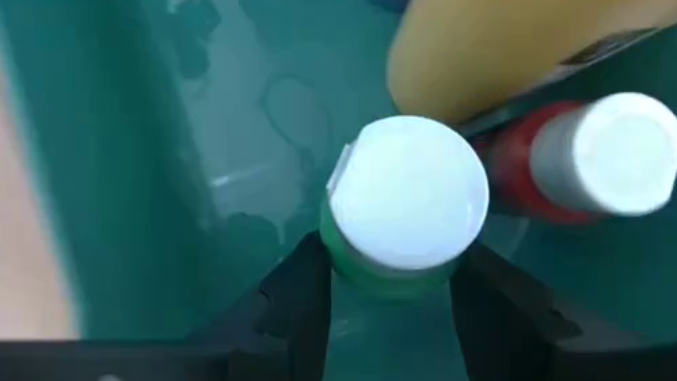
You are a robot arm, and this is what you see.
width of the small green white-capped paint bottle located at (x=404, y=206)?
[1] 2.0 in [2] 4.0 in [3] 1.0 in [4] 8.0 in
[3] 1.0 in

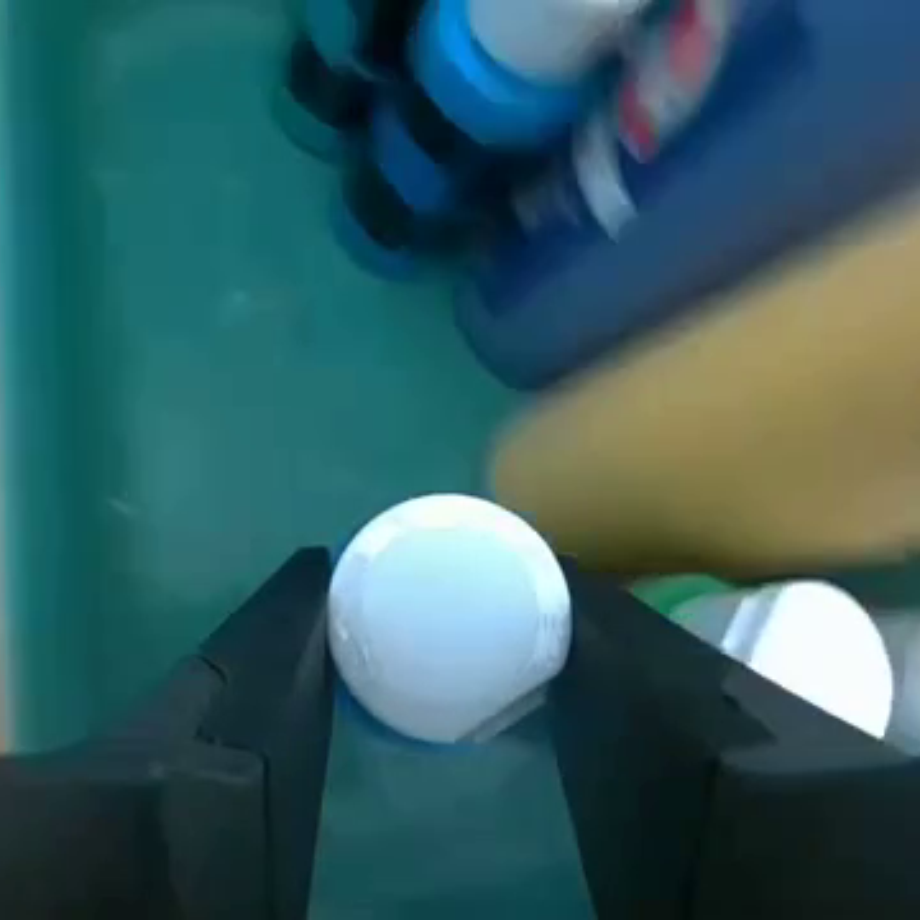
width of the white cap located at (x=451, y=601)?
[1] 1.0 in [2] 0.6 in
[1] 1.0 in

